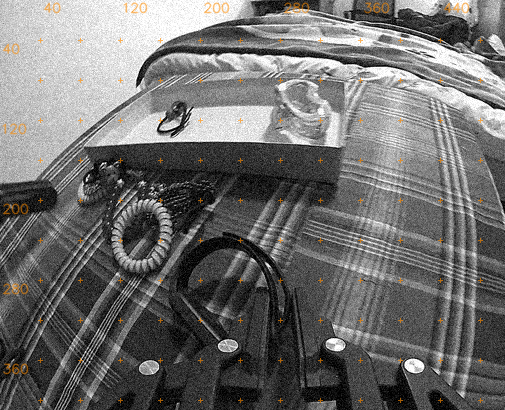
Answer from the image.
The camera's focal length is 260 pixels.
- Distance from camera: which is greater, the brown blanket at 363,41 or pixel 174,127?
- the brown blanket at 363,41
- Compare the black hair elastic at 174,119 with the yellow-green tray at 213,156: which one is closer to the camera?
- the yellow-green tray
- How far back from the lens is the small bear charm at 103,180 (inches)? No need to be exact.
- approximately 9 inches
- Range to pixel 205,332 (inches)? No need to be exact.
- approximately 4 inches
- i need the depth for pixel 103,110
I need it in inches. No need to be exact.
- approximately 50 inches
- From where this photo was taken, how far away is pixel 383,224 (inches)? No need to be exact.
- approximately 6 inches
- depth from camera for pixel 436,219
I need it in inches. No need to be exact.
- approximately 6 inches
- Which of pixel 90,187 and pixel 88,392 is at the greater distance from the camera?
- pixel 90,187
